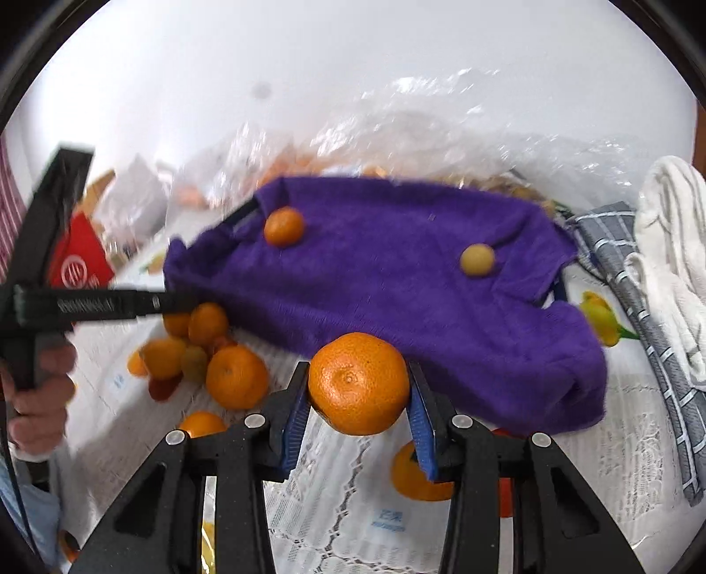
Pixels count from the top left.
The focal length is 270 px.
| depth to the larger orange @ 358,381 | 9.5 cm. |
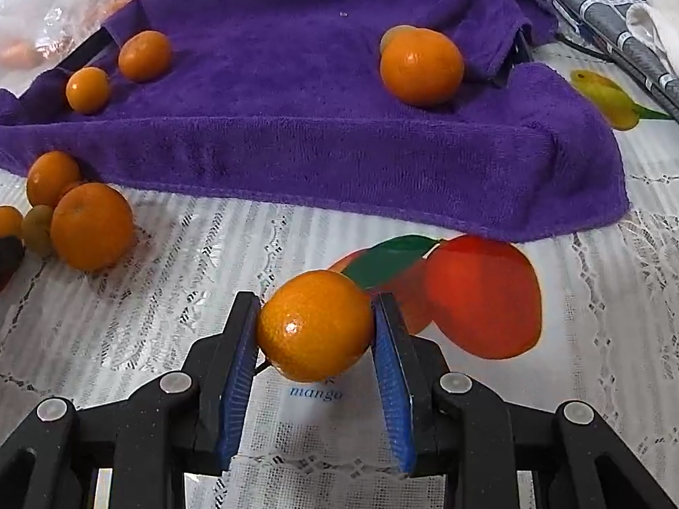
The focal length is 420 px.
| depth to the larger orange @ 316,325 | 10.3 cm. |
